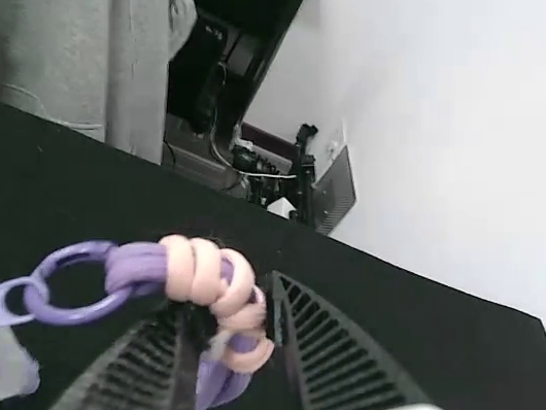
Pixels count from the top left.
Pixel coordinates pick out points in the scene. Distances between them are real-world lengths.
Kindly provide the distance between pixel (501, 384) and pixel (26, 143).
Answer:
45.2 cm
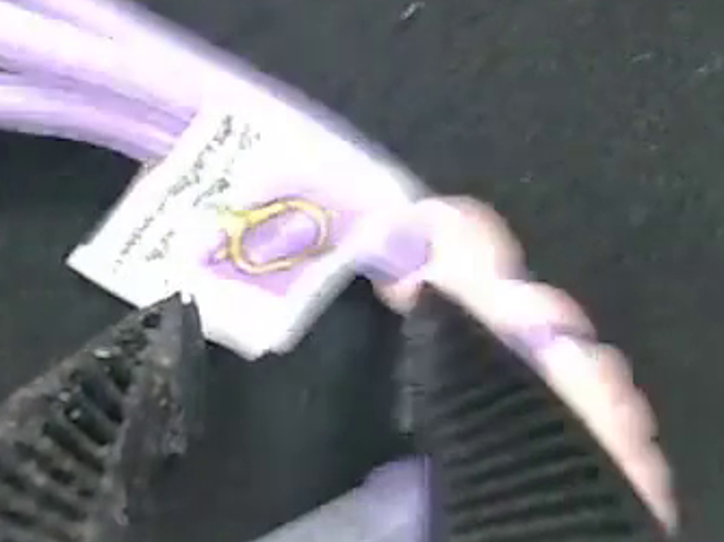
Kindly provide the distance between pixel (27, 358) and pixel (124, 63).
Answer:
3.8 cm
